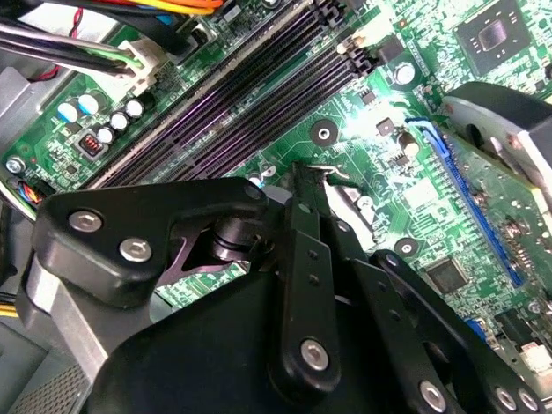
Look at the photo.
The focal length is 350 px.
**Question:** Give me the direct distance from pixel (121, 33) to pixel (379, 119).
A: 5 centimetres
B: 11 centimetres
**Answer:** B: 11 centimetres

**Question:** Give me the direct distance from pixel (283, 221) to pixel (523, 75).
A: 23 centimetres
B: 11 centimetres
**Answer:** B: 11 centimetres

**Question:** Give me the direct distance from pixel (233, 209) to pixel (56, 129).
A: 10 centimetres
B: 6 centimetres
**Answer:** A: 10 centimetres

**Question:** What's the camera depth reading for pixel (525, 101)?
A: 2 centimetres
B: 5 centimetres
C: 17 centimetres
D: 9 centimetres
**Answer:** D: 9 centimetres

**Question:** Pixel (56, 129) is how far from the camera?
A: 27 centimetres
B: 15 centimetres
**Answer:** B: 15 centimetres

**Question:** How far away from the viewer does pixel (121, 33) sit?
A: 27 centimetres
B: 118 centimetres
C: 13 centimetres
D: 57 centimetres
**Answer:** C: 13 centimetres

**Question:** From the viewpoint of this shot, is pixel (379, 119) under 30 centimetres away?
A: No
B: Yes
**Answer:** B: Yes

